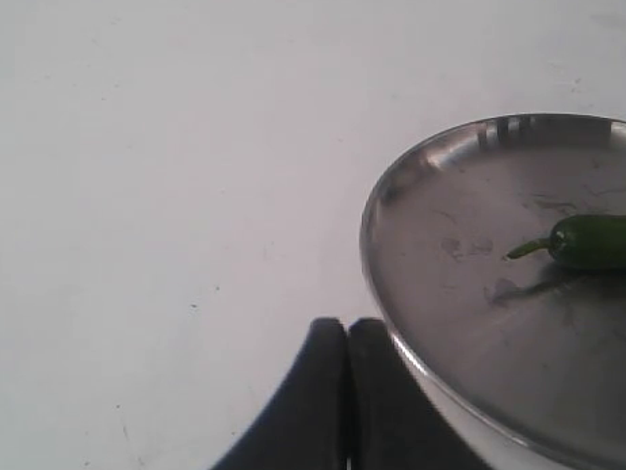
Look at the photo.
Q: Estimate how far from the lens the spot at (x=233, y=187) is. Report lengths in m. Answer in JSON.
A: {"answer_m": 0.403}
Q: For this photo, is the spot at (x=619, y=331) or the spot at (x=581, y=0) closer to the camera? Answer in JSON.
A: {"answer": "spot at (x=619, y=331)"}
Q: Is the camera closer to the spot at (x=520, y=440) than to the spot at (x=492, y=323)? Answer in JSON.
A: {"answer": true}
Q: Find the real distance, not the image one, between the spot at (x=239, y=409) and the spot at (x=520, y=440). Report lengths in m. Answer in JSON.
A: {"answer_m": 0.112}
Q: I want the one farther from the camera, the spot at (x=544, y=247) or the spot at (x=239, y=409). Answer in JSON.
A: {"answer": "spot at (x=544, y=247)"}
